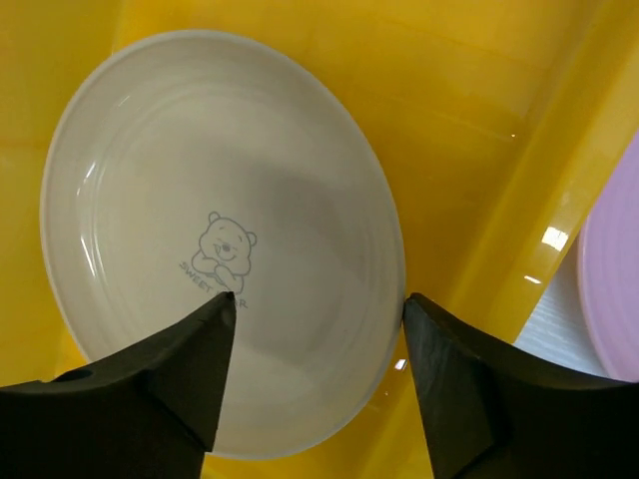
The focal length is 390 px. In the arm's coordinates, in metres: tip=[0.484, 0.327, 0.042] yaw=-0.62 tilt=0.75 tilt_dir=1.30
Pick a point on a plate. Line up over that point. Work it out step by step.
Plate: pixel (210, 172)
Going straight down, the gripper lands at: (341, 281)
Error right in the image: about -0.068 m
Error up in the image: about 0.050 m
Image right, in the arm's axes = (cos(yaw), sin(yaw)) = (cos(-0.62), sin(-0.62)) = (0.814, -0.581)
Image up, in the arm's axes = (-sin(yaw), cos(yaw)) = (0.581, 0.814)
Move = error right * image right + error up * image up = -0.068 * (0.814, -0.581) + 0.050 * (0.581, 0.814) = (-0.026, 0.080) m
Target = tip + move = (0.484, 0.327) + (-0.026, 0.080) = (0.458, 0.407) m
Distance to move = sqrt((-0.026)^2 + 0.080^2) = 0.084 m
Already lined up (within 0.02 m)? 0.084 >= 0.02, so no
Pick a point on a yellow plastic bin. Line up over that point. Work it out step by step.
Yellow plastic bin: pixel (495, 107)
Going straight down, the gripper lands at: (341, 281)
Error right in the image: about 0.062 m
Error up in the image: about 0.075 m
Image right, in the arm's axes = (cos(yaw), sin(yaw)) = (cos(-0.62), sin(-0.62)) = (0.814, -0.581)
Image up, in the arm's axes = (-sin(yaw), cos(yaw)) = (0.581, 0.814)
Move = error right * image right + error up * image up = 0.062 * (0.814, -0.581) + 0.075 * (0.581, 0.814) = (0.094, 0.025) m
Target = tip + move = (0.484, 0.327) + (0.094, 0.025) = (0.578, 0.352) m
Distance to move = sqrt(0.094^2 + 0.025^2) = 0.097 m
Already lined up (within 0.02 m)? 0.097 >= 0.02, so no
